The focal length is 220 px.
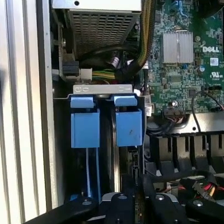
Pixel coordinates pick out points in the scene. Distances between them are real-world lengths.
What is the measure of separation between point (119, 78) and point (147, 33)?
0.054 meters

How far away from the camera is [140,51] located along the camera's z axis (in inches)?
9.20

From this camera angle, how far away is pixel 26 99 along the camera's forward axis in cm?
31.6

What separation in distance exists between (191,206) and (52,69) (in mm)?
129

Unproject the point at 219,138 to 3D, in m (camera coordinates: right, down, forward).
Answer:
(0.125, 0.031, 0.250)

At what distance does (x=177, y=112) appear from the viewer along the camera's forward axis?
12.32 inches

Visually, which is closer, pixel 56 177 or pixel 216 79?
pixel 56 177

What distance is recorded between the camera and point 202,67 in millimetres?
311

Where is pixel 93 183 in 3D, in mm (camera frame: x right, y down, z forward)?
(-17, 65, 201)

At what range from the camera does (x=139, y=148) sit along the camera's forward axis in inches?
7.18

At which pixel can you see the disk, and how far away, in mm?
(129, 167), 178 mm

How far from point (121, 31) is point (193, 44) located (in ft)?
0.536

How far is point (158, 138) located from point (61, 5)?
6.27 inches

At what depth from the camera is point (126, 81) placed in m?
0.251

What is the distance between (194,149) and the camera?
24.4 cm

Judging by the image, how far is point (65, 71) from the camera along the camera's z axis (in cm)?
17.7

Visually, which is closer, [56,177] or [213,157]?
[56,177]

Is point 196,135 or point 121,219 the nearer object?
point 121,219
